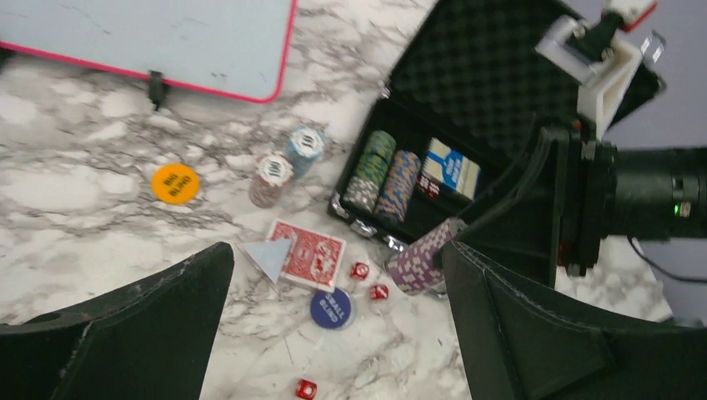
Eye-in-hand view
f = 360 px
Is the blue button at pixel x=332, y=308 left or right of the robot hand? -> Left
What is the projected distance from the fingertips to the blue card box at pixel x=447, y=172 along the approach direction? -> Approximately 29.6 centimeters
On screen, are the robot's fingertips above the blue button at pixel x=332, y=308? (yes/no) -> Yes
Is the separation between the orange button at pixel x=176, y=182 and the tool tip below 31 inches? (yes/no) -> Yes
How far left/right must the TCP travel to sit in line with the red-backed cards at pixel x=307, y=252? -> Left 4.8 centimeters
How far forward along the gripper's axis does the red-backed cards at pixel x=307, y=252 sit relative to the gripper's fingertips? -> Approximately 14.2 centimeters
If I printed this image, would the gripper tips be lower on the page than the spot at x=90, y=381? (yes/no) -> No
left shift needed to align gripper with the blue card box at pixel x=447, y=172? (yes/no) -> No
